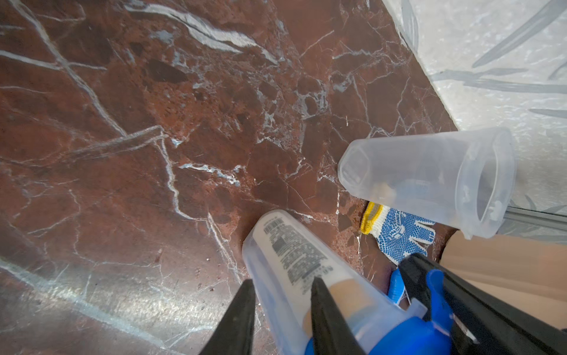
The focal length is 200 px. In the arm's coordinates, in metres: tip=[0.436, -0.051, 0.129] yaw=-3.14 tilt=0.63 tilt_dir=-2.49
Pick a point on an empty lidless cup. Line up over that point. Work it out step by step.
Empty lidless cup: at (430, 181)
Going straight down, the gripper lands at: (222, 220)
Error right in the image ≈ 0.140 m
Error up in the image ≈ 0.040 m
Image right, in the arm's axes = (cos(yaw), sin(yaw)) = (cos(-3.14), sin(-3.14)) = (-1.000, -0.002)
Image up, in the arm's axes = (-sin(yaw), cos(yaw)) = (0.002, -1.000)
Move = error right × image right + error up × image up = 0.140 × (-1.000, -0.002) + 0.040 × (0.002, -1.000) = (-0.140, -0.040) m
Target = tip + move = (0.436, -0.051) + (-0.140, -0.040) = (0.296, -0.091) m
Length of the move = √((-0.140)² + (-0.040)²) = 0.146 m
Lined up before the move (within 0.02 m)? 0.146 ≥ 0.02, so no
